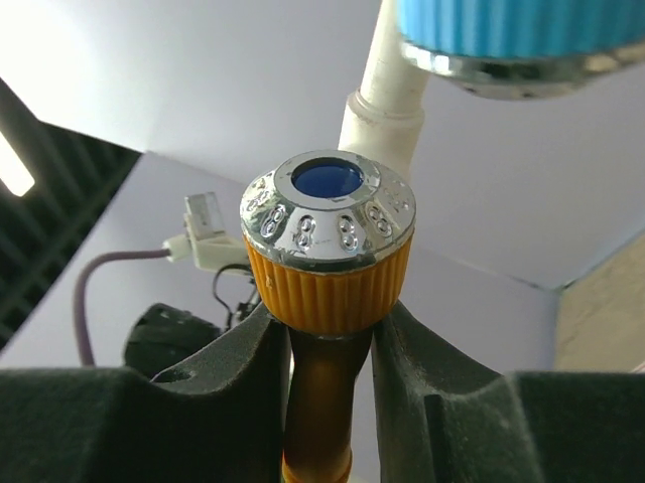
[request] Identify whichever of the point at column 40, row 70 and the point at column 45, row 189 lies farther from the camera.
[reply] The point at column 45, row 189.
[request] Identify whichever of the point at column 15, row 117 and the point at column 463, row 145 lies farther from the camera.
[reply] The point at column 15, row 117.
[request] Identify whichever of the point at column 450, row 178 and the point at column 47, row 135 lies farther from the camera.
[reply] The point at column 47, row 135.
